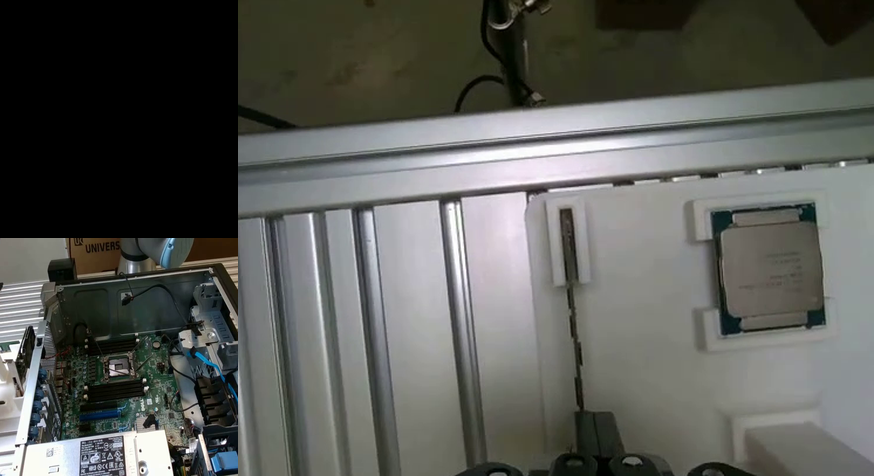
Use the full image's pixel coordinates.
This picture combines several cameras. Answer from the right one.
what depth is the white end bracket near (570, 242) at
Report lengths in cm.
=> 18.1
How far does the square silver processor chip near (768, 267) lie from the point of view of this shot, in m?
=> 0.190
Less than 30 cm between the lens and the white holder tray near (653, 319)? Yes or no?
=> Yes
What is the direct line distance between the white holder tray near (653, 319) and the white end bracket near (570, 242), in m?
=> 0.055
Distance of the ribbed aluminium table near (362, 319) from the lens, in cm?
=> 20.7
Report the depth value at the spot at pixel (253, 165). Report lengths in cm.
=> 20.8
